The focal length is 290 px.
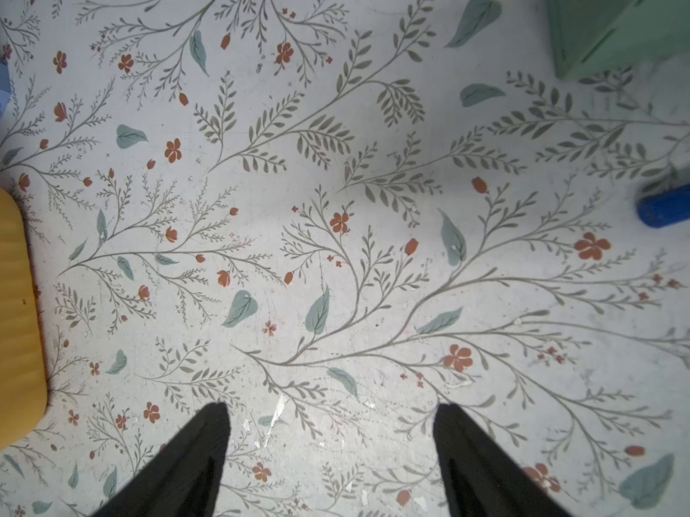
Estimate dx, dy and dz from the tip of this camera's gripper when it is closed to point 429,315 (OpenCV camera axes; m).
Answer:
(0.056, -0.016, 0.089)

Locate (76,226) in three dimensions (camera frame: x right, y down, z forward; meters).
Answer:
(-0.245, -0.027, 0.254)

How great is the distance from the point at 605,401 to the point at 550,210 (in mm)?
102

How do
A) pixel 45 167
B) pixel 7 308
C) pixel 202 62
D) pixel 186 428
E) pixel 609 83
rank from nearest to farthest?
pixel 186 428
pixel 609 83
pixel 202 62
pixel 7 308
pixel 45 167

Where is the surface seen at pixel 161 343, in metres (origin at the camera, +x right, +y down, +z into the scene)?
(-0.153, 0.065, 0.236)

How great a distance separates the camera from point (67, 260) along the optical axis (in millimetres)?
258

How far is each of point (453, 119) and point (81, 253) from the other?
1.057 ft

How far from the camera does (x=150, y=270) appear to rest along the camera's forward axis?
0.771 ft

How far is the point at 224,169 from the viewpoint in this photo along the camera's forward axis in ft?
0.704

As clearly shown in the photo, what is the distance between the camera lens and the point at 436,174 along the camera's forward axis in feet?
0.590

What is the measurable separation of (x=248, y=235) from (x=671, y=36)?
244 millimetres

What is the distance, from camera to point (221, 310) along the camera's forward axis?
0.723 feet

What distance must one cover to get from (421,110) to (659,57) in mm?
116

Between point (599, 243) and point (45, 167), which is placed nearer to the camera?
point (599, 243)

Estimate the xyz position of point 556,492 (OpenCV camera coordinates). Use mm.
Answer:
(121, 125, 174)

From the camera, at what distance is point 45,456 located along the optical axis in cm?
27.6

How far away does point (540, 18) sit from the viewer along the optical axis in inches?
6.39

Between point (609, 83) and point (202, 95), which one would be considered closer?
point (609, 83)

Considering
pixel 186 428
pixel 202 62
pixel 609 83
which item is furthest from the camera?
pixel 202 62

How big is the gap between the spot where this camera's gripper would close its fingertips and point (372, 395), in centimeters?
10.9

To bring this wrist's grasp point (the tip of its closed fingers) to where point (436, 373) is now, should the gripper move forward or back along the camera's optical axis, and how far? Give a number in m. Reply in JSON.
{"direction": "forward", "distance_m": 0.090}

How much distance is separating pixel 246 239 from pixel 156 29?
0.583 ft

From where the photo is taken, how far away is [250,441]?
0.220 m

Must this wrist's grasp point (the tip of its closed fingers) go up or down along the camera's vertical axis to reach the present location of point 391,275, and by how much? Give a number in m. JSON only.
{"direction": "up", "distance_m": 0.039}

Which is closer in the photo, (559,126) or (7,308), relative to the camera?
(559,126)

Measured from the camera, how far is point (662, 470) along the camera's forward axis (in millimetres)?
161

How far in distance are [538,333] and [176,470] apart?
18.3 cm
